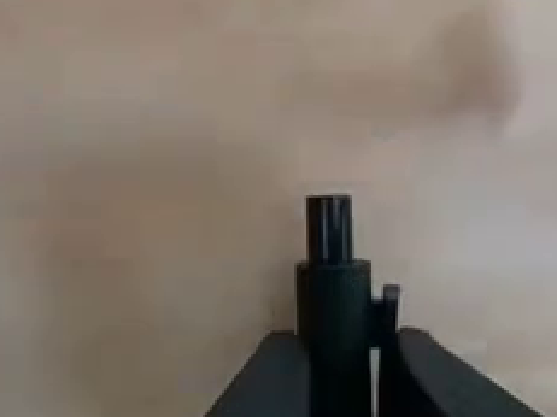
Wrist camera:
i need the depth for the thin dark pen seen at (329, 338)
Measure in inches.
4.0 inches

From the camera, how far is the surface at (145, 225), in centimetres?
11.2 centimetres

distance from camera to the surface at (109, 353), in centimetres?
11.2 centimetres

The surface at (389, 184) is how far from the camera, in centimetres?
11.8 centimetres

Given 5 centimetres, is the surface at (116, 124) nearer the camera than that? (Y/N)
N

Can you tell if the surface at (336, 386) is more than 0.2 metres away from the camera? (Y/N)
N

